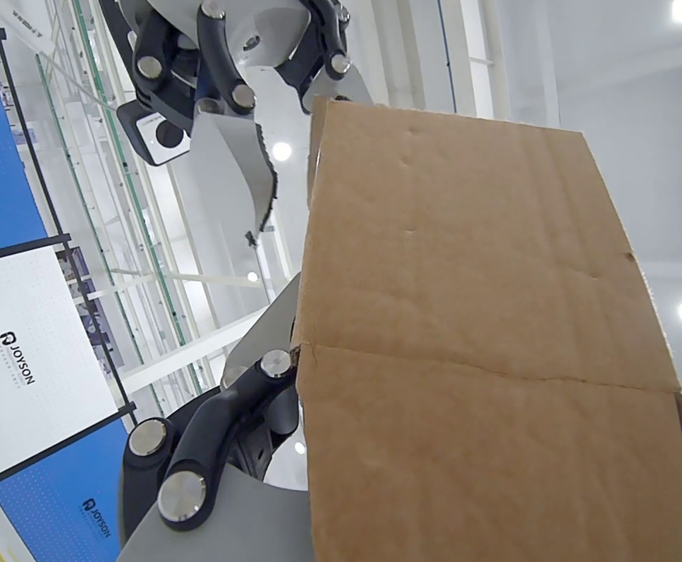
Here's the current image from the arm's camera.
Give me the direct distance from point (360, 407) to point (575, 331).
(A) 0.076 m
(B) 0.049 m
B
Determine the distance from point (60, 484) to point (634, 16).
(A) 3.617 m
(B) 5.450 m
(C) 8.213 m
B
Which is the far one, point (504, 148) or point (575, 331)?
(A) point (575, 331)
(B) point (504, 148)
B
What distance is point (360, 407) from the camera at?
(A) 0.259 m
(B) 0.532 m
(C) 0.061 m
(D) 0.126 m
C
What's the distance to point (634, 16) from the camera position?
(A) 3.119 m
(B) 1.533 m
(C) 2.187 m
C
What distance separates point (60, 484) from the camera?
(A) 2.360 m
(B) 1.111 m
A
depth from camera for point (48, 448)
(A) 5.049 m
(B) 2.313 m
B
